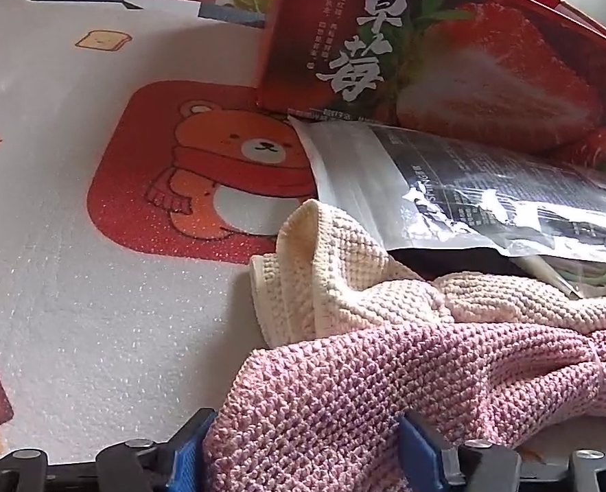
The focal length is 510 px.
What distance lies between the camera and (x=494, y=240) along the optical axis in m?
0.231

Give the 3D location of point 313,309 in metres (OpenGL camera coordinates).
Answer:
(0.003, -0.021, -0.172)

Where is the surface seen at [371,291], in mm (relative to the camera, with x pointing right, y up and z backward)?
(24, -16, -180)

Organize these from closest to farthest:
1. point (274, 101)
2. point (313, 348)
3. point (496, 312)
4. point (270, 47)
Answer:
point (313, 348) → point (496, 312) → point (270, 47) → point (274, 101)

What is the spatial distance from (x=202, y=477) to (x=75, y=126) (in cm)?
23.7

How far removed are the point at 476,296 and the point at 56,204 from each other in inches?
7.79

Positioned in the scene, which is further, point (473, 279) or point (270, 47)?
point (270, 47)

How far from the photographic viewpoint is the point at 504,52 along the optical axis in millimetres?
306

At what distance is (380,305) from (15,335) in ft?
0.450

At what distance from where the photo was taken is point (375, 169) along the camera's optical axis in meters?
0.267

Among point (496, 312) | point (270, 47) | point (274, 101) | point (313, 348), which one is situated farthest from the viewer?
point (274, 101)

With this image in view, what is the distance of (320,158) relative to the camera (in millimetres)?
276

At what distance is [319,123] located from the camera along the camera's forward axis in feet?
1.075

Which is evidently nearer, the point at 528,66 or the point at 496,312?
the point at 496,312

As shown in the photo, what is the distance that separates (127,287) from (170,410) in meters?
0.060

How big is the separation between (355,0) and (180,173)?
5.84 inches

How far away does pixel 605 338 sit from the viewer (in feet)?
0.679

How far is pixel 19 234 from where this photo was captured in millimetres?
209

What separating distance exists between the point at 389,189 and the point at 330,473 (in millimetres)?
152

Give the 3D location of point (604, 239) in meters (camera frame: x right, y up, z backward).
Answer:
(0.167, 0.007, -0.250)

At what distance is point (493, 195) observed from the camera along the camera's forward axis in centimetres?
25.4

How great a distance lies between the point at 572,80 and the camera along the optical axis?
0.317 metres

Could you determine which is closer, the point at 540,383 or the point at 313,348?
the point at 313,348
